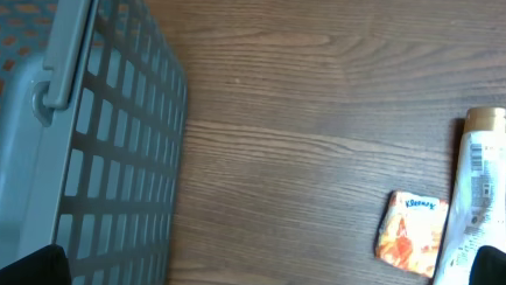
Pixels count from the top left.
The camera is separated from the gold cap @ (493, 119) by 358 millimeters.
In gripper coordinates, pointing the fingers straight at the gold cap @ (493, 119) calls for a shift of 218 millimeters right and 74 millimeters down.
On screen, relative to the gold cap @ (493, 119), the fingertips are lower.
